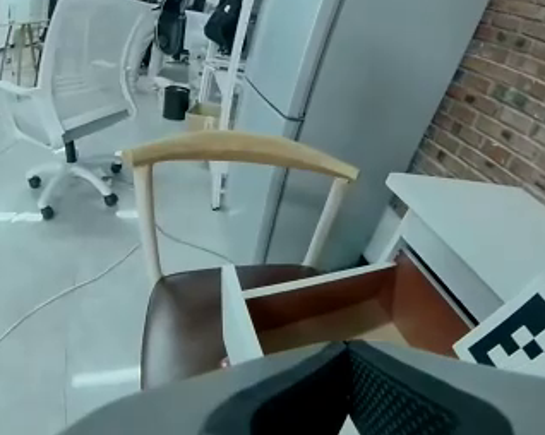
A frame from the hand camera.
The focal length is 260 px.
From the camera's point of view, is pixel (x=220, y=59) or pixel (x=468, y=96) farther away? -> pixel (x=220, y=59)
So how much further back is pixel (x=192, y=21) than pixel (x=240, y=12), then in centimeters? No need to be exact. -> 93 cm
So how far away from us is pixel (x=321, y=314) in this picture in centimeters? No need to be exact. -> 41 cm
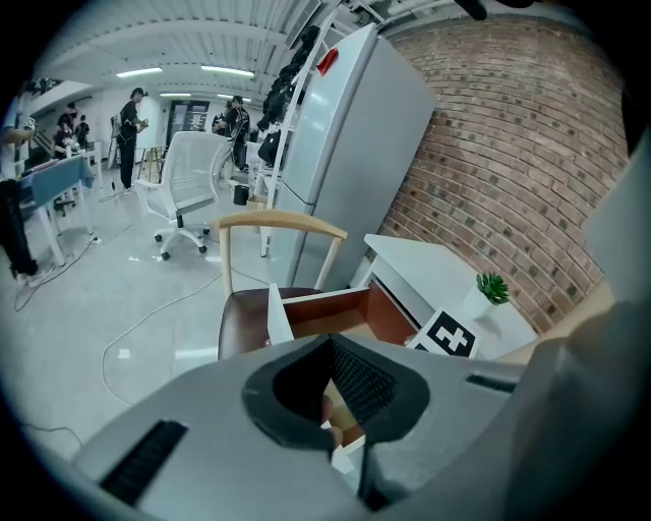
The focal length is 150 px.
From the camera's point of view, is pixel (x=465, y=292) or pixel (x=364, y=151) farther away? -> pixel (x=364, y=151)
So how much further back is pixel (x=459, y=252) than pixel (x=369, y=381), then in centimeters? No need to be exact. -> 56 cm
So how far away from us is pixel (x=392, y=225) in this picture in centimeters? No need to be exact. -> 96 cm
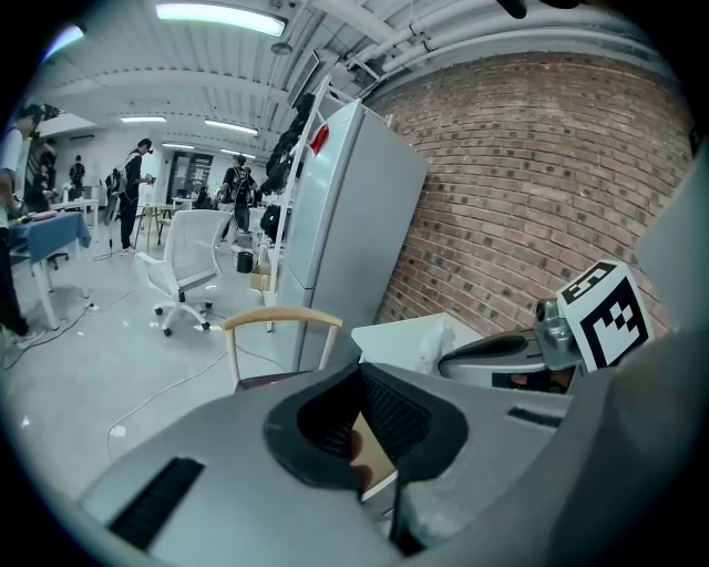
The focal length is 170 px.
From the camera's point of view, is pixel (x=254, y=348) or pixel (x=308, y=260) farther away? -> pixel (x=254, y=348)
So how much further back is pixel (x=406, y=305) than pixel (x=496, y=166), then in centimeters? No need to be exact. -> 44 cm
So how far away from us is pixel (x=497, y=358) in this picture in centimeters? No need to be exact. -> 12 cm
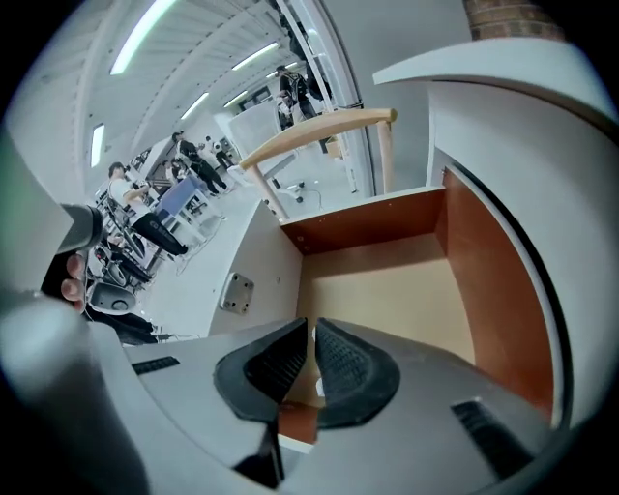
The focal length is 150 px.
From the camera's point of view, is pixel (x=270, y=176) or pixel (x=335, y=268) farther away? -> pixel (x=270, y=176)
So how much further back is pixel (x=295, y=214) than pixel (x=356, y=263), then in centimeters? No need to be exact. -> 103 cm
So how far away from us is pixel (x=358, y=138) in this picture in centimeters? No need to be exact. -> 45 cm
